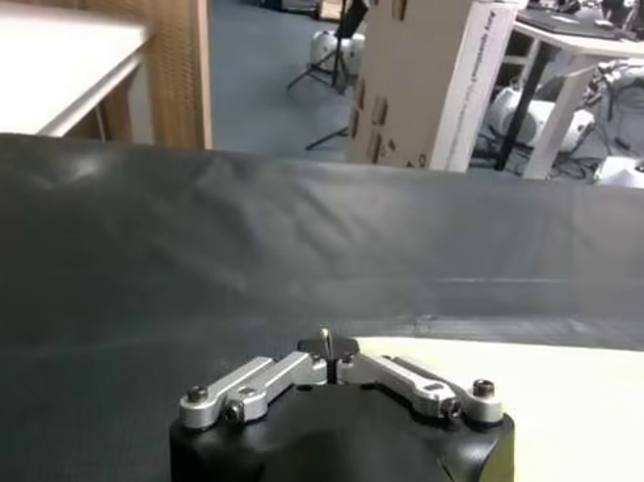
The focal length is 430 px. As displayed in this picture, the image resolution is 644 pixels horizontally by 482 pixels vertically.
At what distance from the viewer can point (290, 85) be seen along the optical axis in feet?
9.978

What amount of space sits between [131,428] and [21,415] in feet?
0.153

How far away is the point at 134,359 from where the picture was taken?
8.13 inches

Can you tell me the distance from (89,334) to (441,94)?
98.2 cm

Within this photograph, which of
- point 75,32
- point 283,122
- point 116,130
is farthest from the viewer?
point 283,122

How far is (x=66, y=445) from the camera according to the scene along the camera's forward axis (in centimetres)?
17.0

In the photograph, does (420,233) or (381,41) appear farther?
(381,41)

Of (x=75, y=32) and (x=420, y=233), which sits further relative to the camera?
(x=75, y=32)

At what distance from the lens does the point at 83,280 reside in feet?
0.793

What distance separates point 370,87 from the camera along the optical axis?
1.499 metres

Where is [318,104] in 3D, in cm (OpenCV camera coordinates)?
(-2.7, -90.4, 285.3)

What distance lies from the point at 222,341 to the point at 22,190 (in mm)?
202

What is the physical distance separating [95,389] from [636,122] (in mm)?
4167

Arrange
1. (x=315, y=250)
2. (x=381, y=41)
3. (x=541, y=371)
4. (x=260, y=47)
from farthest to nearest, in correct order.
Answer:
(x=260, y=47) → (x=381, y=41) → (x=315, y=250) → (x=541, y=371)

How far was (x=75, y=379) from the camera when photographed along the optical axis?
7.64 inches

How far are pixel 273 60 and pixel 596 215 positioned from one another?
3.515m

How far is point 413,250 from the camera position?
0.306 metres

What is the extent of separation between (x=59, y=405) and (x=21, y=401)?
1.6 centimetres

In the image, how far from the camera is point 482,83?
0.998 metres

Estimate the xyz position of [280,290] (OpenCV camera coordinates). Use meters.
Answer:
(-0.025, 0.029, 0.257)

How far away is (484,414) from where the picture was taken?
15.4 cm

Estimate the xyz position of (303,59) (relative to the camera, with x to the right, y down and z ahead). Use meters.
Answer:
(-0.157, -1.538, 3.654)

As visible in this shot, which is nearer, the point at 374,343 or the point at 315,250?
the point at 374,343
